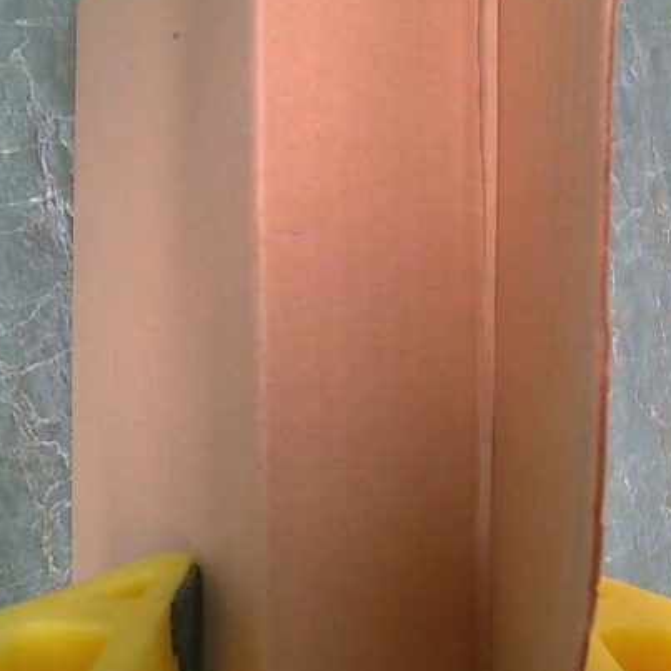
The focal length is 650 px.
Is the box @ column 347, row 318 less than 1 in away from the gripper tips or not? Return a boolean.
false
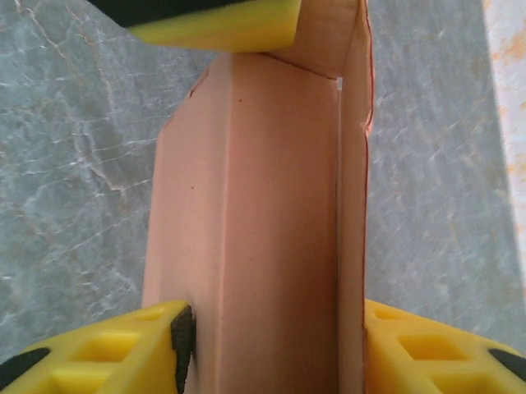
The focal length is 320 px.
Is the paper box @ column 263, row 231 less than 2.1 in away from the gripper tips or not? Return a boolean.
true
